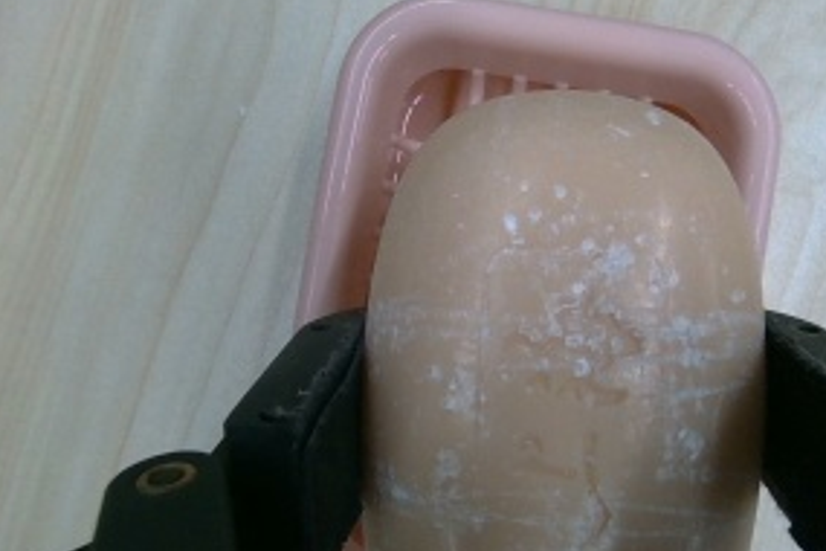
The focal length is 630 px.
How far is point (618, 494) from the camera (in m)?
0.075
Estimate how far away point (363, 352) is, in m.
0.086
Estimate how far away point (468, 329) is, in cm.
7.6
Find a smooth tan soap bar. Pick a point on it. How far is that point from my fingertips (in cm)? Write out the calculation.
Where the fingertips would meet: at (555, 355), depth ≈ 11.4 cm
Smooth tan soap bar: at (569, 372), depth ≈ 7.5 cm
Forward = object depth - fingertip depth = 7.5 - 11.4 = -3.9 cm
Right of the fingertips ≈ -0.2 cm
Down from the fingertips ≈ 0.0 cm
Straight-line distance = √(forward² + right² + down²) = √((-3.9)² + (-0.2)² + 0.0²) = 3.9 cm
